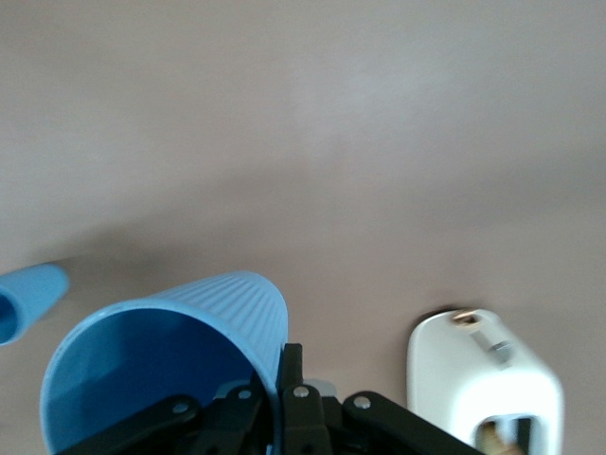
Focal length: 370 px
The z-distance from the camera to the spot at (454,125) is 482 millimetres.
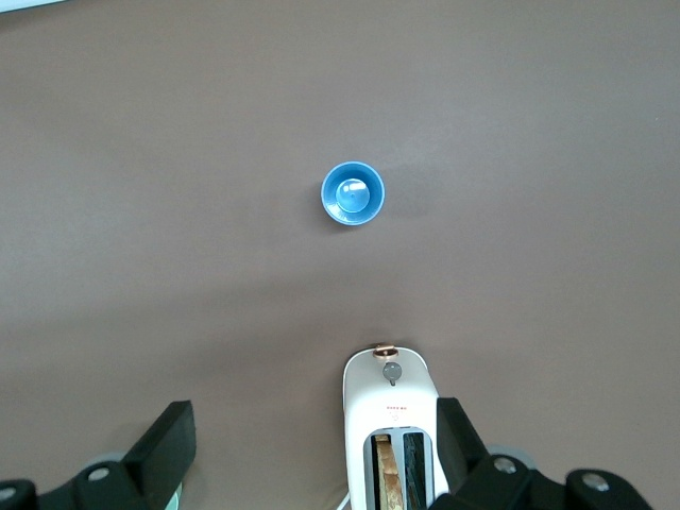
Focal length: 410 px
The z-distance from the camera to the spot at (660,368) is 659 millimetres.
